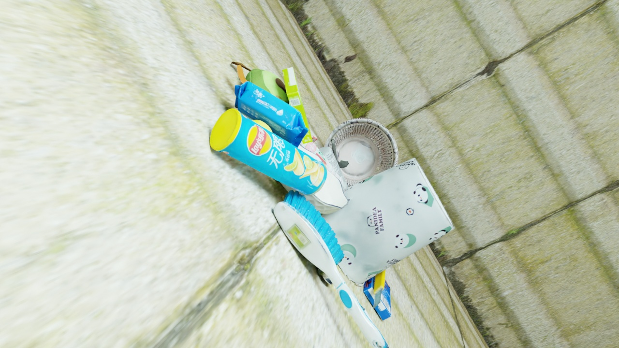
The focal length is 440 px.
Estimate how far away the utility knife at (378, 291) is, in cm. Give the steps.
Edges: (380, 272), (376, 307)
Real size parallel to the image plane ≈ 8.0 cm
Size in pixels = √((380 − 376)² + (307 − 272)²) = 35 px
Distance from the camera = focal length × real size ÷ size in pixels = 440 × 8.0 ÷ 35 = 100.6 cm
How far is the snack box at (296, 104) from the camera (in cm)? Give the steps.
Edges: (286, 68), (307, 142)
Real size parallel to the image plane ≈ 17.0 cm
Size in pixels = √((307 − 286)² + (142 − 68)²) = 77 px
Distance from the camera = focal length × real size ÷ size in pixels = 440 × 17.0 ÷ 77 = 97.1 cm
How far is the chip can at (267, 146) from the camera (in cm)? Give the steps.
Edges: (215, 122), (322, 186)
Real size parallel to the image plane ≈ 21.1 cm
Size in pixels = √((322 − 215)² + (186 − 122)²) = 125 px
Distance from the camera = focal length × real size ÷ size in pixels = 440 × 21.1 ÷ 125 = 74.3 cm
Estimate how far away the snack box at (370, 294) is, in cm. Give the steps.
Edges: (367, 280), (390, 316)
Real size parallel to the image plane ≈ 10.6 cm
Size in pixels = √((390 − 367)² + (316 − 280)²) = 43 px
Distance from the camera = focal length × real size ÷ size in pixels = 440 × 10.6 ÷ 43 = 108.5 cm
